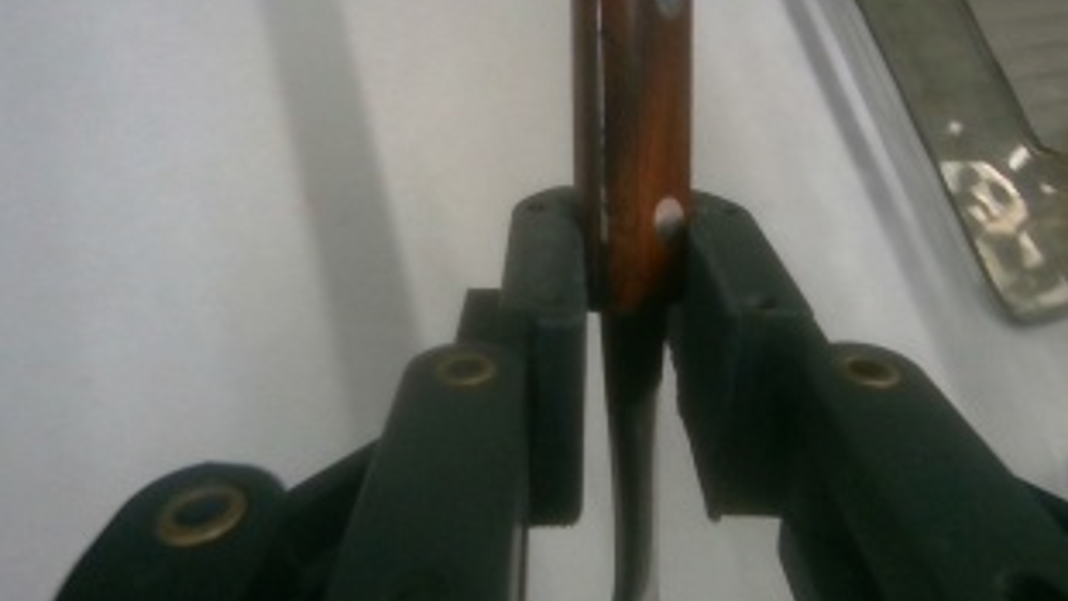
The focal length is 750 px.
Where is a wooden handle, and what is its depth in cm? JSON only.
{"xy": [626, 80], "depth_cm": 8.4}
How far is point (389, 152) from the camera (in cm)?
15.9
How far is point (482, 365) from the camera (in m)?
0.069
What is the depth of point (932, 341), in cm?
18.7
